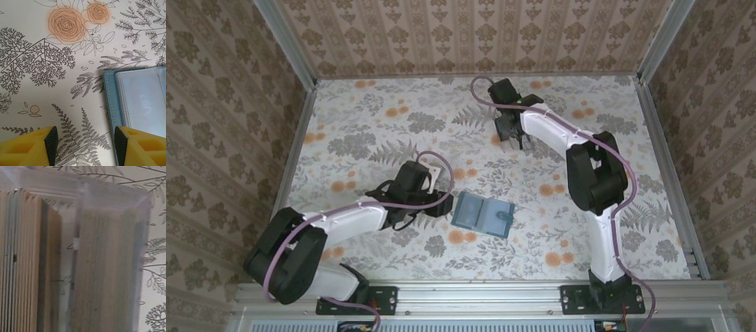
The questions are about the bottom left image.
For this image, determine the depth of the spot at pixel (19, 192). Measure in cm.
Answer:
~8.5 centimetres
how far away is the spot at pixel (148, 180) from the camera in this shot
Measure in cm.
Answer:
~17.8 centimetres
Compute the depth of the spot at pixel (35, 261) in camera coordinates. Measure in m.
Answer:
~0.086 metres
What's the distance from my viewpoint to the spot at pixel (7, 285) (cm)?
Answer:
~8.4 centimetres
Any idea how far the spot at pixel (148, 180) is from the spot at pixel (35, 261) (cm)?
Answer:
~11.6 centimetres
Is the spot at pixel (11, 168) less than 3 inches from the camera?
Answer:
nope
